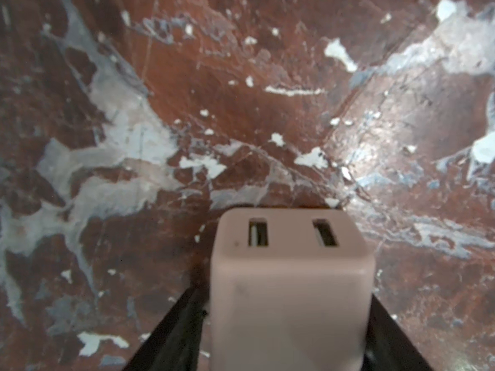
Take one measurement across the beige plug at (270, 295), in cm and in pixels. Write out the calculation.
Actual span ≈ 3.9 cm
Edges: (210, 295), (371, 295)
Span in pixels = 371 − 210 = 161 px
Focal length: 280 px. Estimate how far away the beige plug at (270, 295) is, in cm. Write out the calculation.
Depth = focal length × actual span ÷ span in pixels = 280 × 3.9 ÷ 161 = 6.8 cm
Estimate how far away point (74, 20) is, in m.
0.069
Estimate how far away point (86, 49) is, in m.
0.071
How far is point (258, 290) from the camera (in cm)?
6.6
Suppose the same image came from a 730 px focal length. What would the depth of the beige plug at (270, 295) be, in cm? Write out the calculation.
Depth = focal length × actual span ÷ span in pixels = 730 × 3.9 ÷ 161 = 17.7 cm
